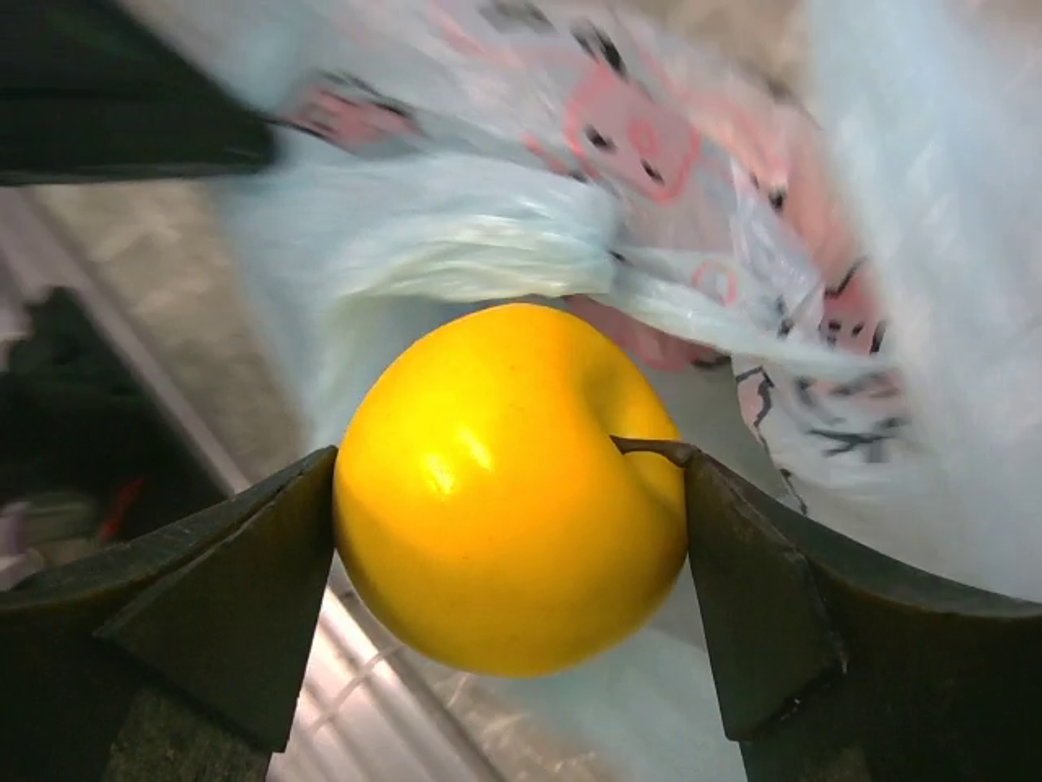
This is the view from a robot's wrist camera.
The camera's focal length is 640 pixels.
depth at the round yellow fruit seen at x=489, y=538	12 centimetres.
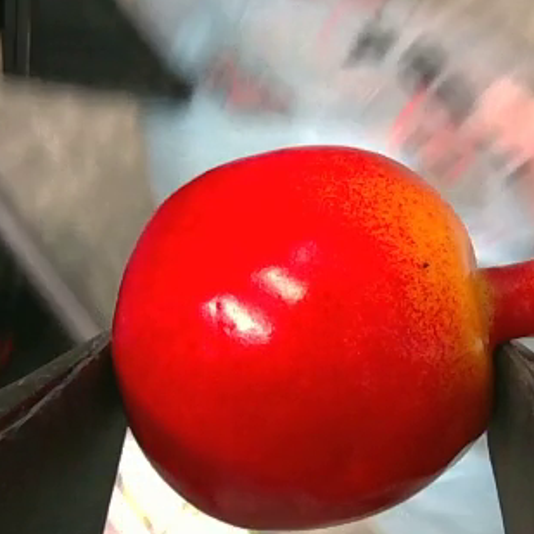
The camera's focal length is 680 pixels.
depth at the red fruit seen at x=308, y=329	11 centimetres.
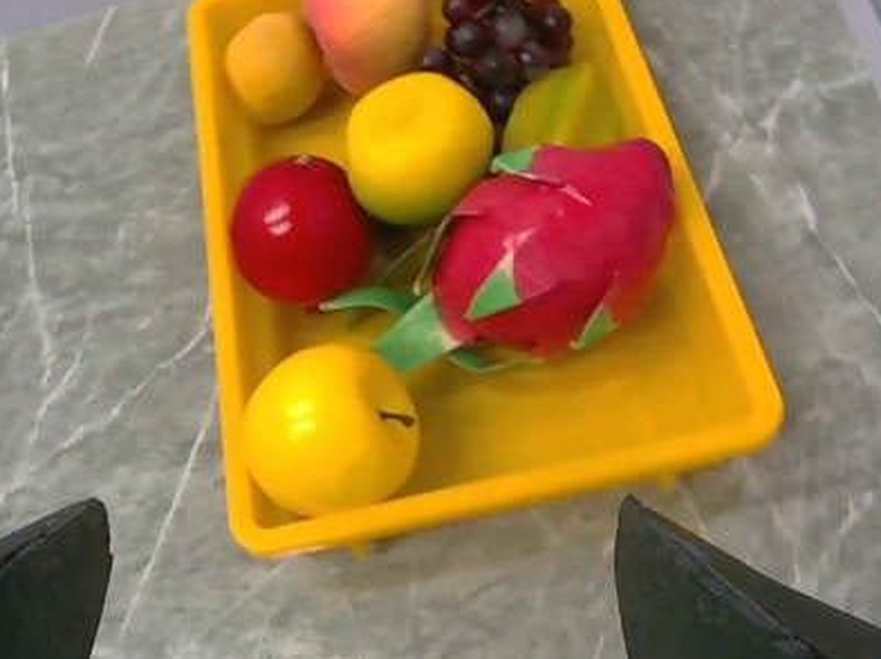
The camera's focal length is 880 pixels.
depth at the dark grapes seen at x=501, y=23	48 centimetres.
